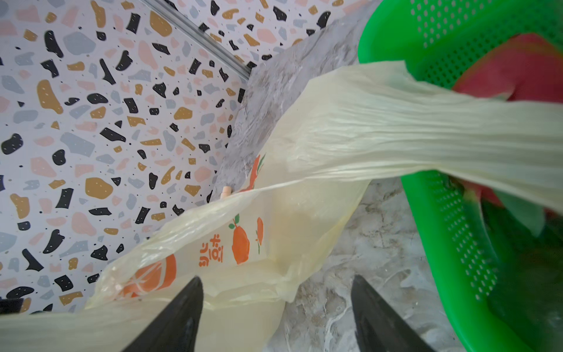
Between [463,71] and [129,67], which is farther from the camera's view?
[129,67]

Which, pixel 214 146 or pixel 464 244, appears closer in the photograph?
pixel 464 244

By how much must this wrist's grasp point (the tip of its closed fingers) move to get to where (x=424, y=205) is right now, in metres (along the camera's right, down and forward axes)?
(0.118, -0.027, 0.062)

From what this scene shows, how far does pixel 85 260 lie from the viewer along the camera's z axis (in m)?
0.56

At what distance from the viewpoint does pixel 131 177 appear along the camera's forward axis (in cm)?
61.5

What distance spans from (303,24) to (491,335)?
0.62 m

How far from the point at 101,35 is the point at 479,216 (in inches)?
33.37

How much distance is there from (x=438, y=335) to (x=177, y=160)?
29.01 inches

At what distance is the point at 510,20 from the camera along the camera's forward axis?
22.2 centimetres

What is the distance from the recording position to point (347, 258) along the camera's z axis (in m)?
0.28

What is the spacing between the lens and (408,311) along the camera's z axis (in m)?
0.22

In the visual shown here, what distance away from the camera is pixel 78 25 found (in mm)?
514

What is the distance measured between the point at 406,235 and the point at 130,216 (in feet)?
2.40

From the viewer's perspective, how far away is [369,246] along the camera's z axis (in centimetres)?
26.7

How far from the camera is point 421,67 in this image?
276 millimetres

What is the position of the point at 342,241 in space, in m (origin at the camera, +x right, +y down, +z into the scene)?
(0.098, 0.095, 0.298)

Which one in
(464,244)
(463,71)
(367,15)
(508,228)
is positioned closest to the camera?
(464,244)

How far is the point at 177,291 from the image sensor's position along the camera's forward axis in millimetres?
161

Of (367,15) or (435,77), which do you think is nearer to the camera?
(435,77)

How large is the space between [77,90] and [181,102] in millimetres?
257

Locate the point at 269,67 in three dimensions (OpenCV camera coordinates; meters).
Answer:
(-0.027, -0.333, 0.653)

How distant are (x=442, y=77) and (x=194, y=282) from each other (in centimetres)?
34.5

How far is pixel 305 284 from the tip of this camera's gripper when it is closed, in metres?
0.26

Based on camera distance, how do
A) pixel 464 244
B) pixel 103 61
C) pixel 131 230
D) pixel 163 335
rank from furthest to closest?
pixel 131 230 > pixel 103 61 > pixel 464 244 > pixel 163 335

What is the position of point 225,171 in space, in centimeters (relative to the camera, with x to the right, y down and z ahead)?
(-17.7, -1.0, 67.0)

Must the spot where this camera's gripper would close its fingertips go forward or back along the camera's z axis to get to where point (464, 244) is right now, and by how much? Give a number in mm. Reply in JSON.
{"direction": "forward", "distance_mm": 54}

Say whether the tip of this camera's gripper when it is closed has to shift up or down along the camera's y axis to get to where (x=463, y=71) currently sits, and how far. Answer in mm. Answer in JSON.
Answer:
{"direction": "up", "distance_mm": 169}
